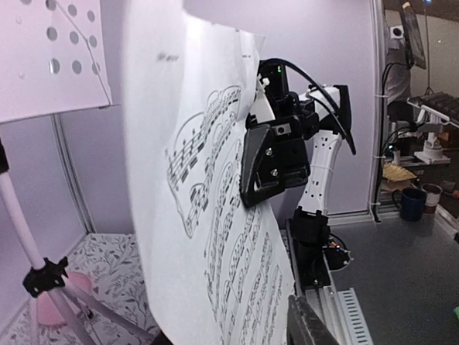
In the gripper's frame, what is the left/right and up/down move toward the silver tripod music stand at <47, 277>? 24.0 cm left, 13.0 cm down
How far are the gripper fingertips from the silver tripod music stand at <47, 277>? approx. 29.1 cm
